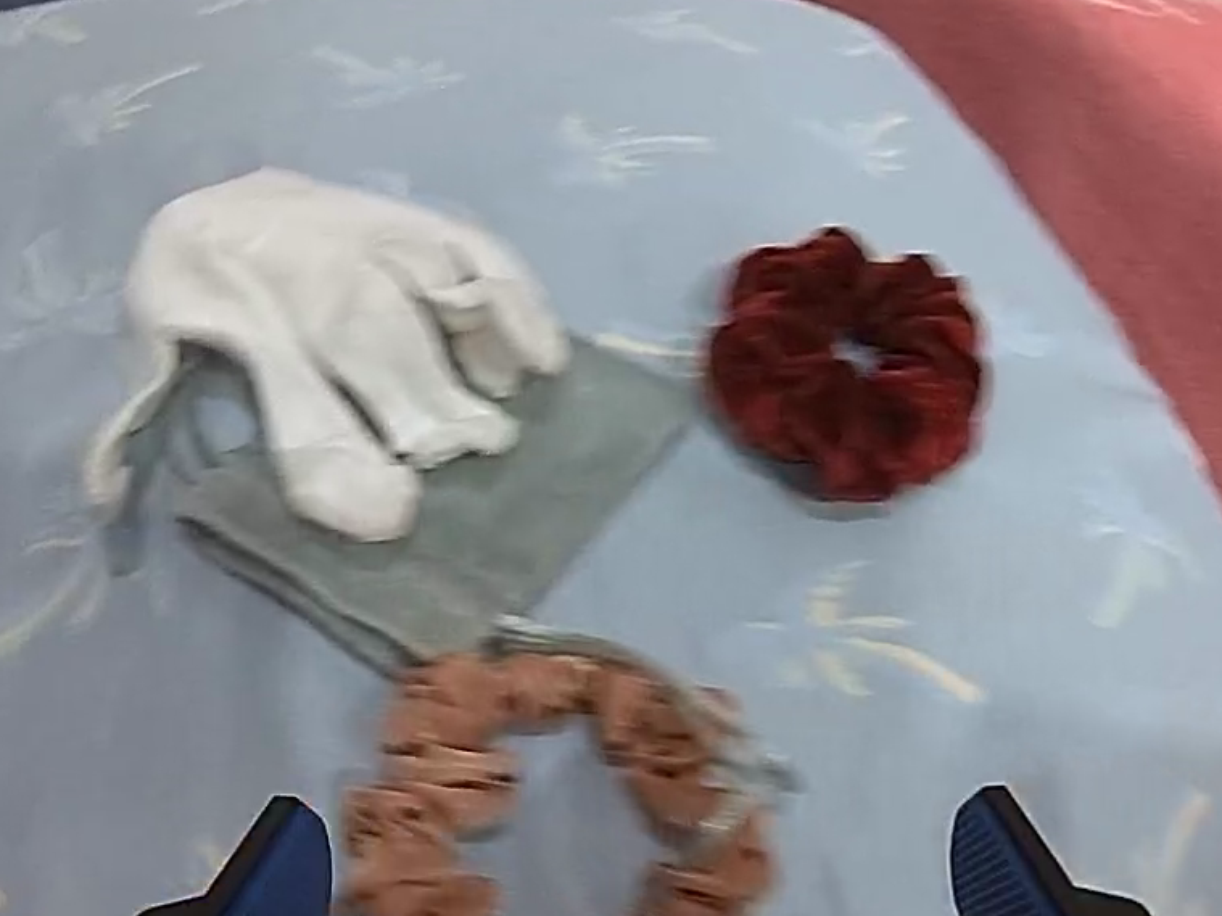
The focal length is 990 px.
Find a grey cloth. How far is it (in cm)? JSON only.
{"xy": [495, 503], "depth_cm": 20.4}
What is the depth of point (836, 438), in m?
0.21
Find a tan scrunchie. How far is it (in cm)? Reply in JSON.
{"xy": [559, 857], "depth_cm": 16.9}
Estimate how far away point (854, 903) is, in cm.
17.4
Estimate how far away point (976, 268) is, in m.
0.29
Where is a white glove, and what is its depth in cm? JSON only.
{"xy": [350, 342], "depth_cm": 19.0}
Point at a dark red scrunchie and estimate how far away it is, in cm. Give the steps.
Position in the image: (849, 382)
Opposite edges: (715, 324), (980, 413)
Size in the image = √((980 − 715)² + (413 − 324)²) = 280 px
Physical size ≈ 6.6 cm
Distance = focal length × physical size / size in the image = 990 × 6.6 / 280 = 23.3 cm
